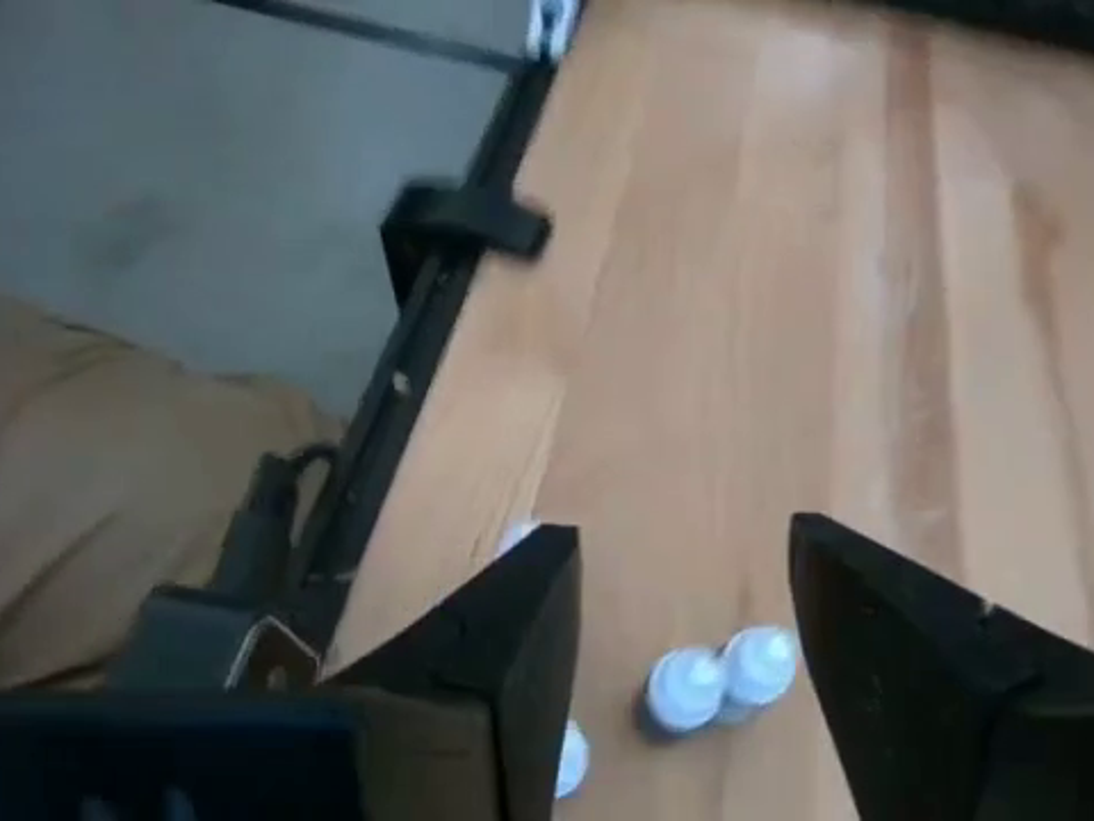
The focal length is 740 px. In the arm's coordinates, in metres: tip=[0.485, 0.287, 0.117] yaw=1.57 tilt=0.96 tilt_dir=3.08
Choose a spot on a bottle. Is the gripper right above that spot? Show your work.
Bottle: pixel (762, 651)
Where the gripper would land: (624, 714)
Offset right in the picture ≈ 0.029 m
Offset up in the picture ≈ 0.006 m
Picture right, in the arm's axes = (cos(yaw), sin(yaw)) = (cos(1.57), sin(1.57)) = (0.001, 1.000)
Picture up, in the arm's axes = (-sin(yaw), cos(yaw)) = (-1.000, 0.001)
Move = offset right · picture right + offset up · picture up = 0.029 · (0.001, 1.000) + 0.006 · (-1.000, 0.001) = (-0.006, 0.029) m
New position = tip + move = (0.485, 0.287) + (-0.006, 0.029) = (0.479, 0.316) m
Distance to move = √((-0.006)² + 0.029²) = 0.030 m
Lined up (within 0.02 m)? 0.030 ≥ 0.02, so no
